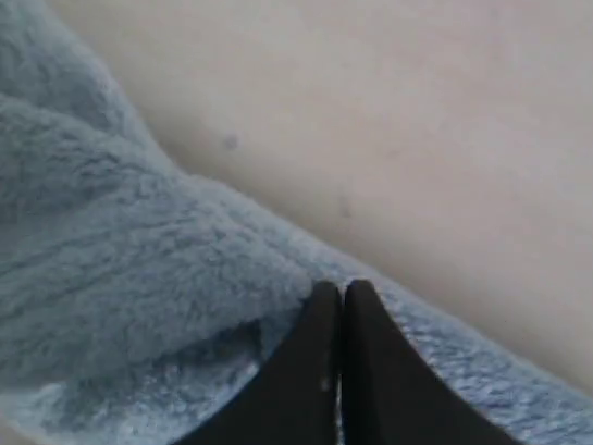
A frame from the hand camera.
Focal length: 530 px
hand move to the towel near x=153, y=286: left 5cm / up 0cm / forward 1cm
